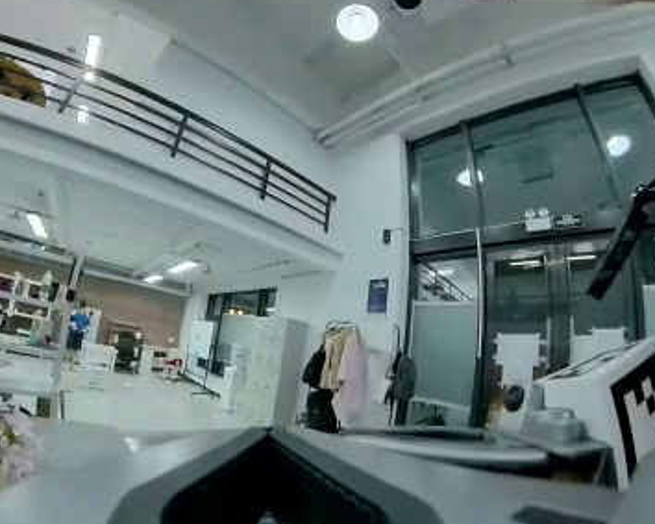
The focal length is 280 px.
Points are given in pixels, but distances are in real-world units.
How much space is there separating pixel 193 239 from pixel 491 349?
4.201m

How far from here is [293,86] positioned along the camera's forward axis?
4.307 meters

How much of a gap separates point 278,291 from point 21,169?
174.01 inches

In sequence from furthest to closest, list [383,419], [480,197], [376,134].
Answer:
1. [376,134]
2. [480,197]
3. [383,419]

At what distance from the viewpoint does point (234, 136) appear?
11.219 feet

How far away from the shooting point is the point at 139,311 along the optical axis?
16.761 ft

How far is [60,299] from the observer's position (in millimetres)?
1675

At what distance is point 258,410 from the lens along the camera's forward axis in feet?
12.781

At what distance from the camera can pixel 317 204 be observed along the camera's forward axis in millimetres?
4655

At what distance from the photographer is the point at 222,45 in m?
3.364

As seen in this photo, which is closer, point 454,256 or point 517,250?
point 517,250

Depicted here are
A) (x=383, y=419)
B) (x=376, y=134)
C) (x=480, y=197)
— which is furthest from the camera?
(x=376, y=134)

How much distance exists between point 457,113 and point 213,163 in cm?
340.9

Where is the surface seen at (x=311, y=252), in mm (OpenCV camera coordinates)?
(-227, -139, 4142)

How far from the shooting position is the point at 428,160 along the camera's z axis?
430.0 cm

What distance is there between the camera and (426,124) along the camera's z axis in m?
4.078

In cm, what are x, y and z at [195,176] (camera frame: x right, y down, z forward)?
(-135.6, -93.6, 269.5)

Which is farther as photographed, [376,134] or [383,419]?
[376,134]

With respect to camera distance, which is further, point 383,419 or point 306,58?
point 306,58

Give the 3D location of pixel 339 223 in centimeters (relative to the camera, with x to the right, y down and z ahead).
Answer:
(20.5, -64.5, 470.1)

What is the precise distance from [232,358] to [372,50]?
5804mm

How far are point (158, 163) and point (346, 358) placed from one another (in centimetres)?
292.5

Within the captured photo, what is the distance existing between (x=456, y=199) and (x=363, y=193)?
4.571 ft
